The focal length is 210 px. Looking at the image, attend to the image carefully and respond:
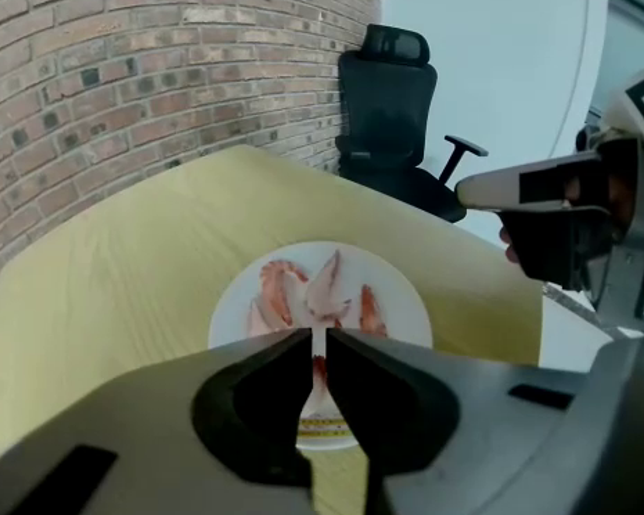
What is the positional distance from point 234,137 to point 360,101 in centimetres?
60.4

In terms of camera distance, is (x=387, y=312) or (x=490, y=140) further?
(x=490, y=140)

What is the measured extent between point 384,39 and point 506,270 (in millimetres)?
1090

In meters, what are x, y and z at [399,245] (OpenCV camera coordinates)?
(0.082, -0.011, 0.213)

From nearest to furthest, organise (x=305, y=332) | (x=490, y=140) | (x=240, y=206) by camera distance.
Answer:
(x=305, y=332), (x=240, y=206), (x=490, y=140)

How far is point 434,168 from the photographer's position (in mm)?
1107

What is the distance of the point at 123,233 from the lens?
0.22 metres

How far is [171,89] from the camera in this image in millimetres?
358

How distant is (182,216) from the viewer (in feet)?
0.80

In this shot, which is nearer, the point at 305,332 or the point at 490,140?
the point at 305,332

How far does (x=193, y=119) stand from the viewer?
455 mm

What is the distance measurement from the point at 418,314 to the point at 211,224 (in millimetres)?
236

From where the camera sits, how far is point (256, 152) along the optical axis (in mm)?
392

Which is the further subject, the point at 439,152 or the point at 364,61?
the point at 439,152

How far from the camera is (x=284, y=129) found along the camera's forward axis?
72.1cm

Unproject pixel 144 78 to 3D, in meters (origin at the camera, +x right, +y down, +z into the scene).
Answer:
(-0.438, -0.420, 0.293)

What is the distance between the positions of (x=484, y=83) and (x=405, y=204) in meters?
1.10

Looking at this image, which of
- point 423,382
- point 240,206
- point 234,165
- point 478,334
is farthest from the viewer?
point 234,165

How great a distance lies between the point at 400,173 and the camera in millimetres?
980

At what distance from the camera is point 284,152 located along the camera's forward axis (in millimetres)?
792

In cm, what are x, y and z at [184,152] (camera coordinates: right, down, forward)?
(-40.9, -29.8, 49.5)

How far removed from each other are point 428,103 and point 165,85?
3.680ft

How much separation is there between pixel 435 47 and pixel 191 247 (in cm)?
135.5
